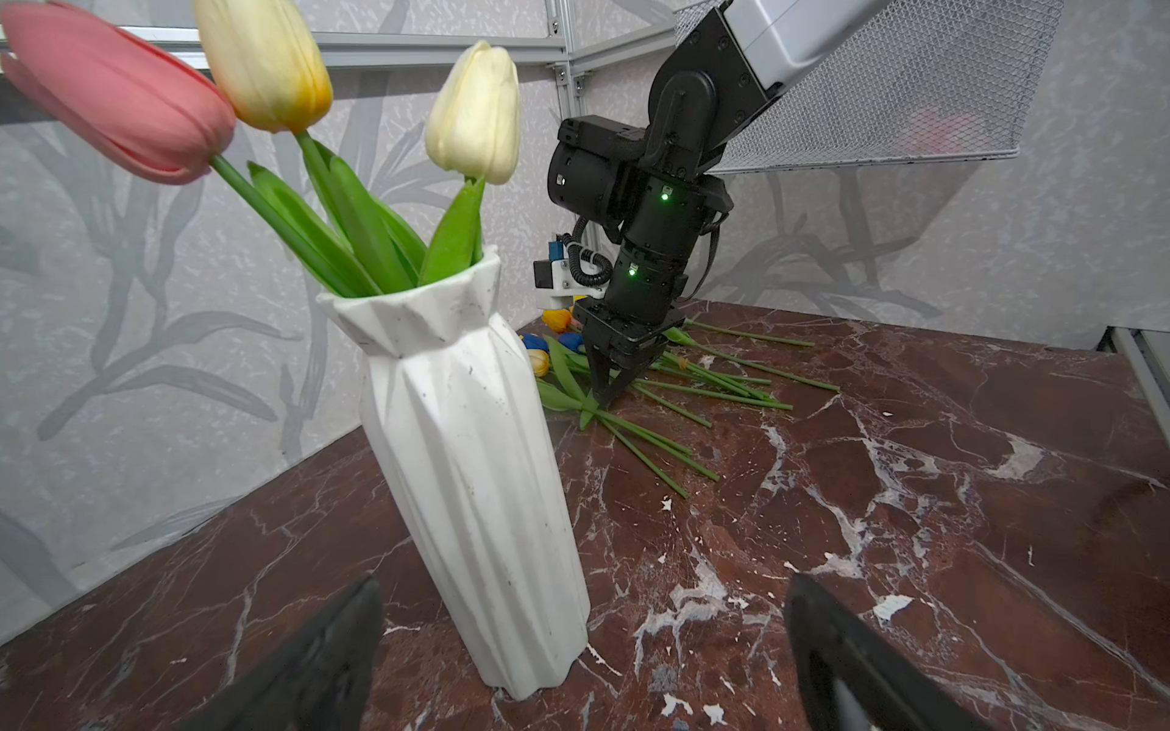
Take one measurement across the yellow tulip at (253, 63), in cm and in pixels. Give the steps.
Real size ≈ 3.3 cm
Endpoints: (214, 78), (315, 42)
Size in the image = √((315 − 214)² + (78 − 42)²) = 107 px
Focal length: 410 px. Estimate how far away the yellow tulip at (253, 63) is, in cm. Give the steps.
Distance = focal length × real size / size in the image = 410 × 3.3 / 107 = 12.6 cm
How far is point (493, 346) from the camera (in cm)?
17.1
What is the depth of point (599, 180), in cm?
32.1
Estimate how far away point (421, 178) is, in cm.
58.9
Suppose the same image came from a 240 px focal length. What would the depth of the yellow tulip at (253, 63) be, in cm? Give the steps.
Distance = focal length × real size / size in the image = 240 × 3.3 / 107 = 7.4 cm
